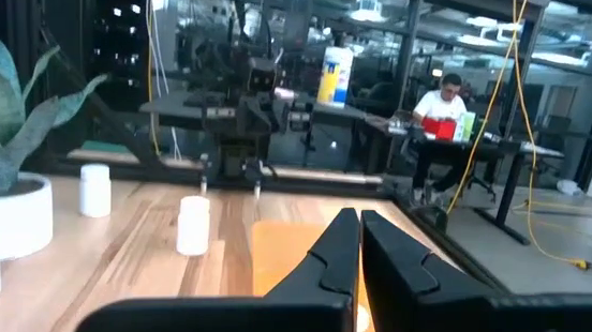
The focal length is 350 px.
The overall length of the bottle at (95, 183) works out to 0.080 m.
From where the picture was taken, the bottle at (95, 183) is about 0.518 m away.
